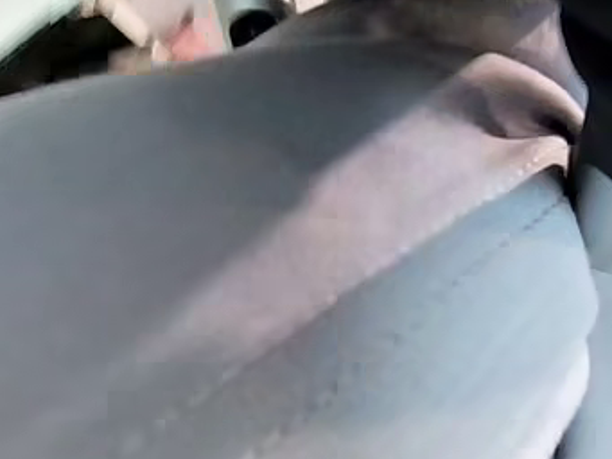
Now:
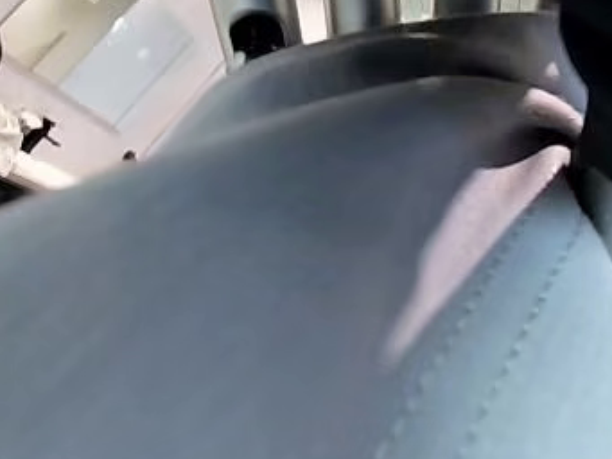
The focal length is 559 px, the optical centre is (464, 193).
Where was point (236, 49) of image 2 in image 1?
on the gripper
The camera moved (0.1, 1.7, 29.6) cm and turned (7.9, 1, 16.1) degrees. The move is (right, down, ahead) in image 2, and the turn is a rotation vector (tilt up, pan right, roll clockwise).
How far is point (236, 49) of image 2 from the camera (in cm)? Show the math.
Same point in image 1: it moves with the camera, so can't triangulate
Depth by eye ≈ 13.1 cm
